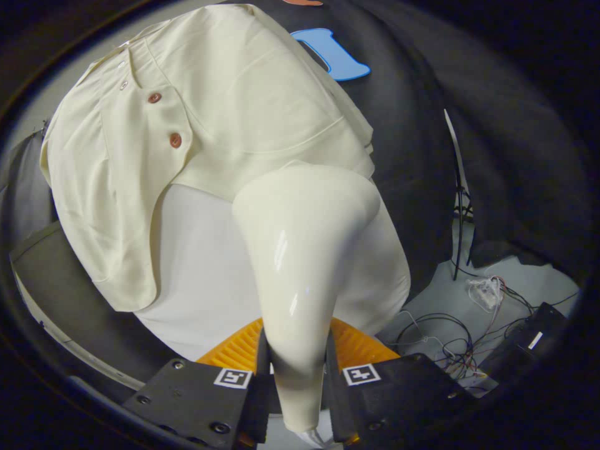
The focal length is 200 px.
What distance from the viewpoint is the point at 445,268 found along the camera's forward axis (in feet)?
2.958

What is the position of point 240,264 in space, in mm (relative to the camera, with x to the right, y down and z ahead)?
(-53, 40, 174)

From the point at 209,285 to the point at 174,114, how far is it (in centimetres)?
18.8

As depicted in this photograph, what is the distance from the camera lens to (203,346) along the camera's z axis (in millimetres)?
186

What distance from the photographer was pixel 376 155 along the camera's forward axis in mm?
468

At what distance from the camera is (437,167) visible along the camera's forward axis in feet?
1.676

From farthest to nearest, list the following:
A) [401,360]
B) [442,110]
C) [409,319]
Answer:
1. [409,319]
2. [442,110]
3. [401,360]

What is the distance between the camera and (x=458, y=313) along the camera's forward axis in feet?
2.347

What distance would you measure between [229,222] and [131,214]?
3.97 inches

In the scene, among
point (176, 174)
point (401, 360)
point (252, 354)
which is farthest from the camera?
point (176, 174)

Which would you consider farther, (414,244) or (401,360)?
(414,244)

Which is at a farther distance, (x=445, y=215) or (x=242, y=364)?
(x=445, y=215)

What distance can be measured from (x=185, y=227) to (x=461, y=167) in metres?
0.880

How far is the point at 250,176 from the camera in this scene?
15.1 cm

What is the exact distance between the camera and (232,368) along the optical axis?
69 mm

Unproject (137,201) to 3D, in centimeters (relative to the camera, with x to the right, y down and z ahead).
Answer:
(-14.8, -2.7, 14.3)

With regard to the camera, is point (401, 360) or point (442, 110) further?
point (442, 110)

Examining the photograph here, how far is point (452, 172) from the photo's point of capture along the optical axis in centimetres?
55.0

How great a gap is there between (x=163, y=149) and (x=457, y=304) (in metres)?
1.245

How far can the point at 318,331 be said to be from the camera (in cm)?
9.8

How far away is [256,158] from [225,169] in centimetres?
2.7

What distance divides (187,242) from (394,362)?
181 millimetres

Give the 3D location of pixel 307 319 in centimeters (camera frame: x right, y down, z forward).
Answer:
(0.4, 5.8, 9.8)
